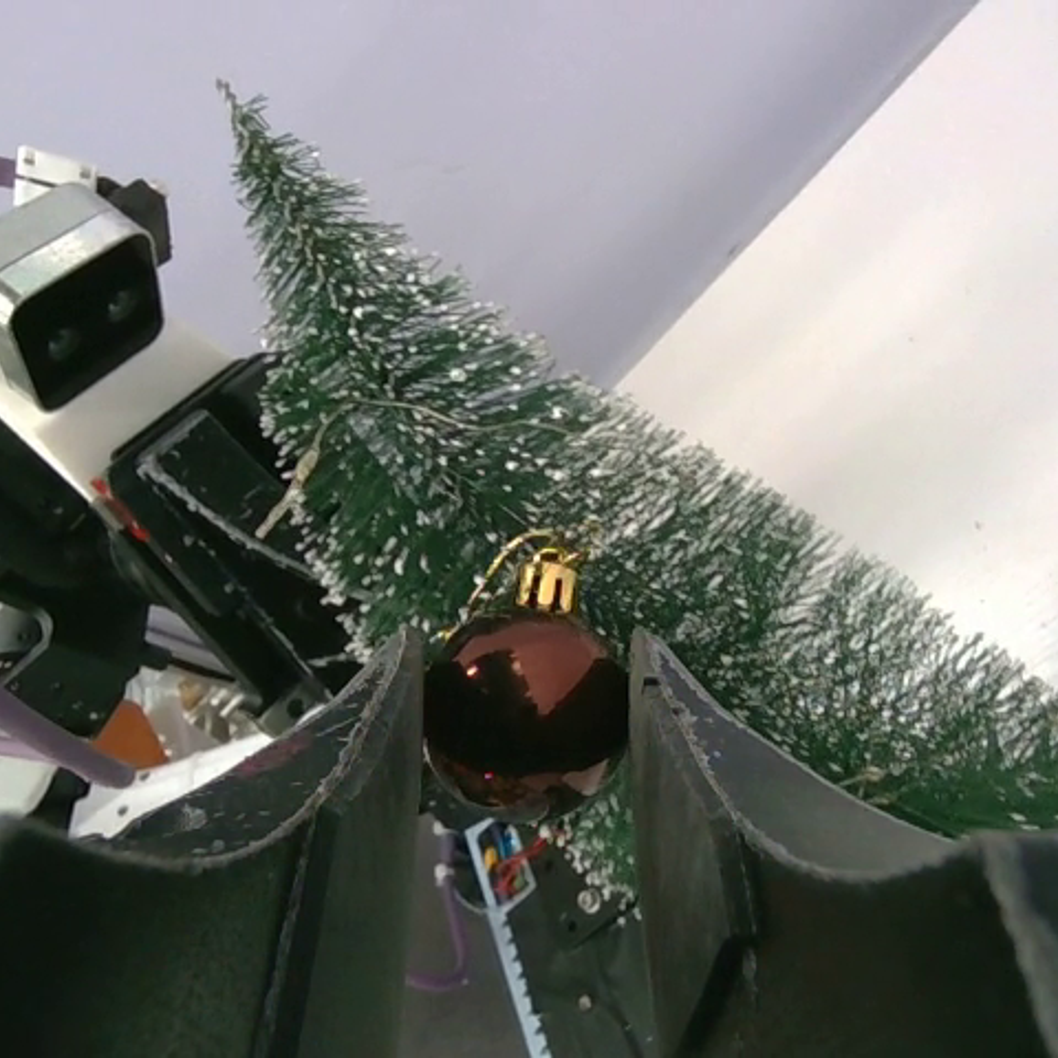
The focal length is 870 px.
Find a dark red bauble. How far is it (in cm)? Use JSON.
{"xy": [523, 688], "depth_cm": 13.9}
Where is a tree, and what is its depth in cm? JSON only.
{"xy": [446, 435], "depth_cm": 16.9}
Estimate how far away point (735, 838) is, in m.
0.069
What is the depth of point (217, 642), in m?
0.243
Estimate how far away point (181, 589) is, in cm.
23.7
